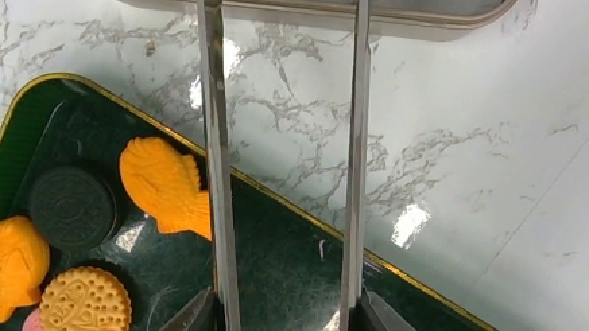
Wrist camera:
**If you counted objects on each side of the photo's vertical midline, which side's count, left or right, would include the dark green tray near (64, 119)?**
left

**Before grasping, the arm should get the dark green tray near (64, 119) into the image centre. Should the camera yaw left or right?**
left

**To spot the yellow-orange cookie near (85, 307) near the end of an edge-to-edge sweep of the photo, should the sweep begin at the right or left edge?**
right

